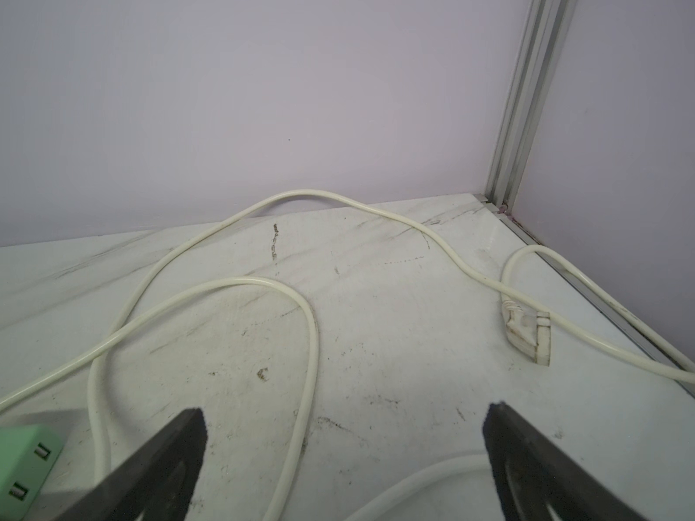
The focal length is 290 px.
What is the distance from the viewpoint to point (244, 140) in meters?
0.365

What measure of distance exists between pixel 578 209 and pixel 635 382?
0.633ft

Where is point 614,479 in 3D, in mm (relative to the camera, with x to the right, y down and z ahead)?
(147, 113, 169)

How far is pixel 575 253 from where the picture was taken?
0.344m

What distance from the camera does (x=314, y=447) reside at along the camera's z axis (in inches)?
7.18

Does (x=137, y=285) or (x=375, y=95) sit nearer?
(x=137, y=285)

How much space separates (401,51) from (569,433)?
36.9 centimetres

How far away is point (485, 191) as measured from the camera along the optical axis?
18.26 inches

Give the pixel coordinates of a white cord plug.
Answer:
(525, 330)

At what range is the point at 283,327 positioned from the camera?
0.824 ft

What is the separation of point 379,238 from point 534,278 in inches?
6.31

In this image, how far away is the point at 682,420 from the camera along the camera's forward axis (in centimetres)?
19.5

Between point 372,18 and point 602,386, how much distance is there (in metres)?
0.377

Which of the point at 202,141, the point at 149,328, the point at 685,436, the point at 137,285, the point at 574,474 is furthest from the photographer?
the point at 202,141

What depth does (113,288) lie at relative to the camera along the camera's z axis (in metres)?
0.287

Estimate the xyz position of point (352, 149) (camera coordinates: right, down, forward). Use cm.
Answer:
(0.7, -13.9, 39.4)

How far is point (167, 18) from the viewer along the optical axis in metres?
0.288

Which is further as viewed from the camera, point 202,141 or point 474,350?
point 202,141
